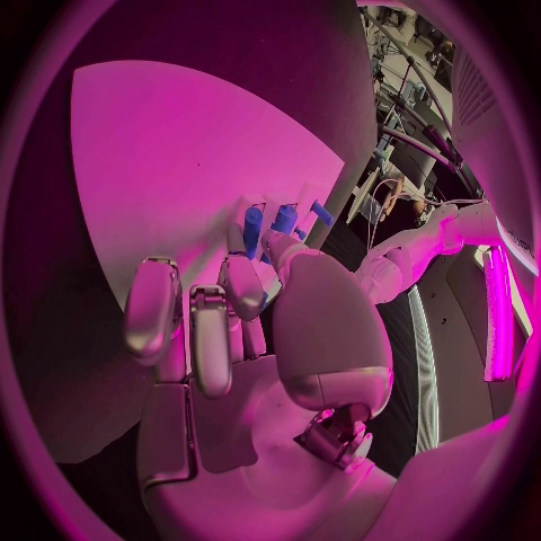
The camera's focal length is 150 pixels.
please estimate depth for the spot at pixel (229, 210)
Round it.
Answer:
12 centimetres
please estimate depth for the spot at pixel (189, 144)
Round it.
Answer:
7 centimetres
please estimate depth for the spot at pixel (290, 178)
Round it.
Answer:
16 centimetres
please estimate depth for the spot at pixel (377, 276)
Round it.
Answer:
31 centimetres
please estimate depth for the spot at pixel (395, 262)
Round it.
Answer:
30 centimetres
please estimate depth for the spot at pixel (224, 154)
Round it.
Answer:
9 centimetres
